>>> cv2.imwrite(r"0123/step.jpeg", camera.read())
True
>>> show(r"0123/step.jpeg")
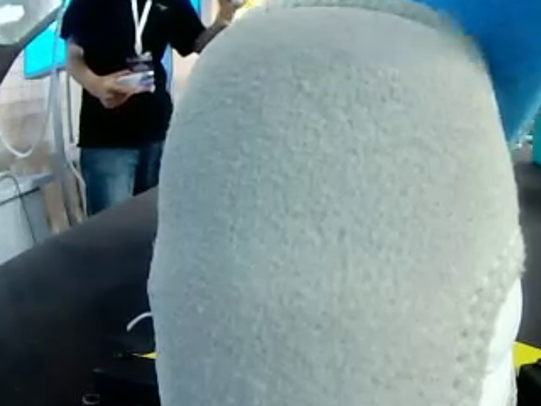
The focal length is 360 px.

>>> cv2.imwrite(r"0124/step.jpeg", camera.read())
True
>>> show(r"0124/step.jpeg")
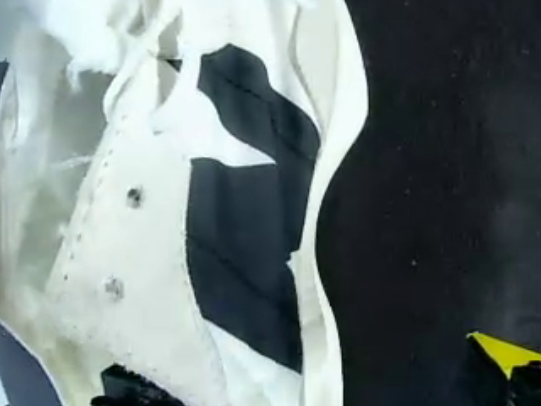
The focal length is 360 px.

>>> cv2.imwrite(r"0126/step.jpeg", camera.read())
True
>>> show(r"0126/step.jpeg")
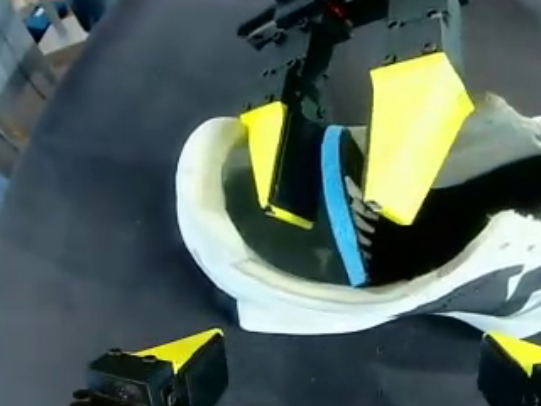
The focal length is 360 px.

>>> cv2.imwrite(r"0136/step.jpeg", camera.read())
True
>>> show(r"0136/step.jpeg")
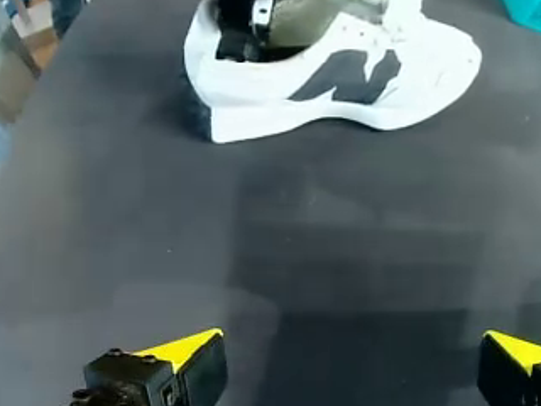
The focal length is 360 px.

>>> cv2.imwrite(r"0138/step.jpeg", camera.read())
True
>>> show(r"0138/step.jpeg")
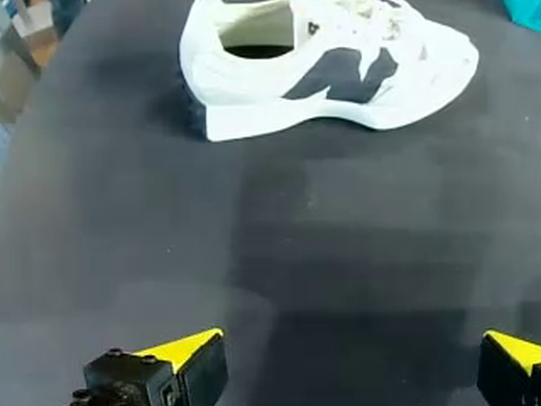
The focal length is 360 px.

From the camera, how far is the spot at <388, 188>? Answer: 29.6 cm
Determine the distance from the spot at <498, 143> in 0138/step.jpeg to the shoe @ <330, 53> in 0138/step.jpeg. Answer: 21.1 cm
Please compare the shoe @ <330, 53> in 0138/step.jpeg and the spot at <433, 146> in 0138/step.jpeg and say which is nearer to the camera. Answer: the shoe @ <330, 53> in 0138/step.jpeg
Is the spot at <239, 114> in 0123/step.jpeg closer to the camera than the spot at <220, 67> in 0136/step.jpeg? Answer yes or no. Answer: yes
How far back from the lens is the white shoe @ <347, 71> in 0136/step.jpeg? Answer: 26.1 cm
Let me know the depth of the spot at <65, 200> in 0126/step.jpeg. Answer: 25.9 cm
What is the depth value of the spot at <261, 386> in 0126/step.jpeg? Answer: 18.6 cm
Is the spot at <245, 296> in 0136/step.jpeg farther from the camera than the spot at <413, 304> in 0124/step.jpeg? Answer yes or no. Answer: yes
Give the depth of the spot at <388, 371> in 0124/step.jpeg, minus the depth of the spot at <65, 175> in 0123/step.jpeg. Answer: -167.2 cm
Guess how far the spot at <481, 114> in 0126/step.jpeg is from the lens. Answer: 11.2 cm
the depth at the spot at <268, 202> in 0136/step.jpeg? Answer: 29.6 cm
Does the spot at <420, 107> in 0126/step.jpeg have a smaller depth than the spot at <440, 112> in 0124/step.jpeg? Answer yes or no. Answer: yes
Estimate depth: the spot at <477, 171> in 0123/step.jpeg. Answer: 4.2 cm
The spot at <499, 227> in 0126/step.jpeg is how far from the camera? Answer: 9.4 cm
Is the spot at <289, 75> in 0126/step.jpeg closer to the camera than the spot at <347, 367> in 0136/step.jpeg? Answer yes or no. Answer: yes
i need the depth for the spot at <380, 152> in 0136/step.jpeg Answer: 31.0 cm
